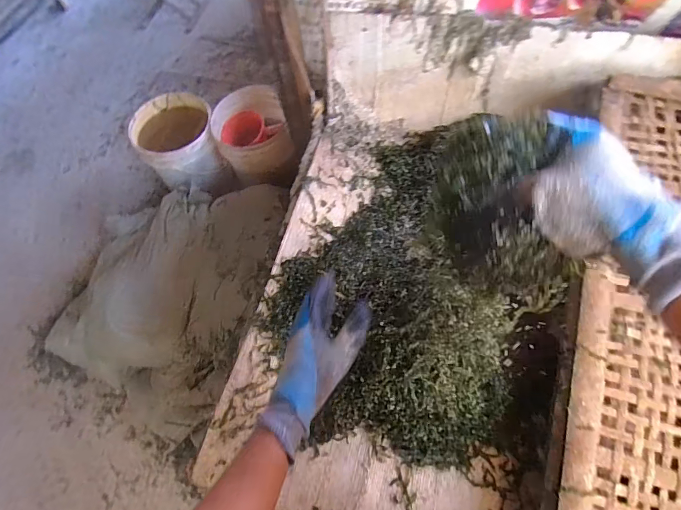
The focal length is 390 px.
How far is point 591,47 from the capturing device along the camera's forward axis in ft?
2.26

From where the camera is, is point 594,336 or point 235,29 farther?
point 235,29

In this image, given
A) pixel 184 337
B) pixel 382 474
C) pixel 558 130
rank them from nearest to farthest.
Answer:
pixel 558 130 < pixel 382 474 < pixel 184 337

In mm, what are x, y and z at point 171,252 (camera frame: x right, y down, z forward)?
(-535, -7, 1210)

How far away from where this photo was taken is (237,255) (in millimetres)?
1099

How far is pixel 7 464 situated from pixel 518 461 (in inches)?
61.09

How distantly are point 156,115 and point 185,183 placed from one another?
0.34 m

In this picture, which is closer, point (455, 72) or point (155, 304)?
point (455, 72)

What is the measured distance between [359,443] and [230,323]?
548mm

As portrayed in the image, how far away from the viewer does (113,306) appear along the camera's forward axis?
1.11 meters

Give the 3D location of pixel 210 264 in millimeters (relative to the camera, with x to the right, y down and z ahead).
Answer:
(-371, 27, 1095)

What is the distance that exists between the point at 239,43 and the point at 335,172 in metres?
1.96

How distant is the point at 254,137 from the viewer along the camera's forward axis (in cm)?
148.2

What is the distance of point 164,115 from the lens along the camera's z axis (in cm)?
149.8

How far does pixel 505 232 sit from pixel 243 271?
84.1cm

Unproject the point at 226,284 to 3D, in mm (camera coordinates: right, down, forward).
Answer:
(-313, 81, 1056)

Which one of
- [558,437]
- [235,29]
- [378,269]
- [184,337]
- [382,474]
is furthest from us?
[235,29]

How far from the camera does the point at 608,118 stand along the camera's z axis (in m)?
0.64

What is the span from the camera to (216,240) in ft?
3.93

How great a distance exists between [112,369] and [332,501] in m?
0.89

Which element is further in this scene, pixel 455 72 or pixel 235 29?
pixel 235 29

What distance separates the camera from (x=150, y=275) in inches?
45.69

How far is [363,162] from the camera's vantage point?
863mm
